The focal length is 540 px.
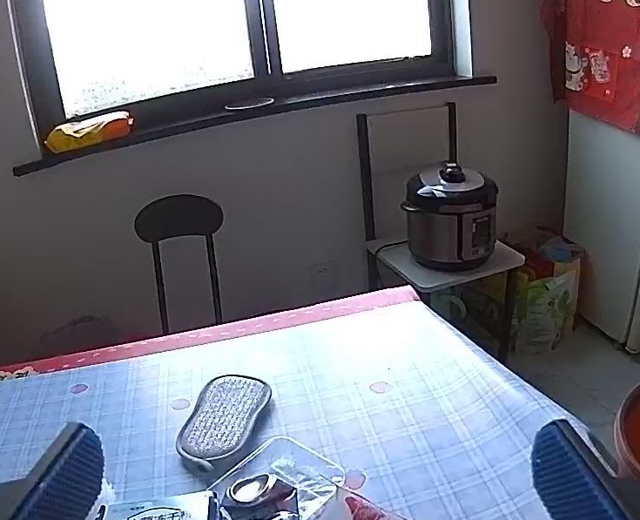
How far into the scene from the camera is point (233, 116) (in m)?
1.496

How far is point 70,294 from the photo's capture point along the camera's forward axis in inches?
59.92

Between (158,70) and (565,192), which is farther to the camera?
(565,192)

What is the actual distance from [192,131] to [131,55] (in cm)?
32.0

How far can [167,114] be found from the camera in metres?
1.550

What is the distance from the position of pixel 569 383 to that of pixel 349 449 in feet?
4.426

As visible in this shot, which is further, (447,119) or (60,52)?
(447,119)

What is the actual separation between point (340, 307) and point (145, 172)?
87.0 cm

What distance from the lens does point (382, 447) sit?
59.2 centimetres

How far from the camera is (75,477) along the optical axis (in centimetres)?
9.5

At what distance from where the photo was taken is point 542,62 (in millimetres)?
1790

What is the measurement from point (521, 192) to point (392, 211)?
1.861ft

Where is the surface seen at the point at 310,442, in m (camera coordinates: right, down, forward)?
(-0.011, 0.214, 0.611)

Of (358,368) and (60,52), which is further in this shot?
(60,52)

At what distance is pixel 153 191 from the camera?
1508 mm

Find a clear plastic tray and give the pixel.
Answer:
[289,475]

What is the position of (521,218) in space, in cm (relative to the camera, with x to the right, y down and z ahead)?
(80.1, -17.1, 203.9)

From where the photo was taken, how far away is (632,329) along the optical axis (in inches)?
65.71
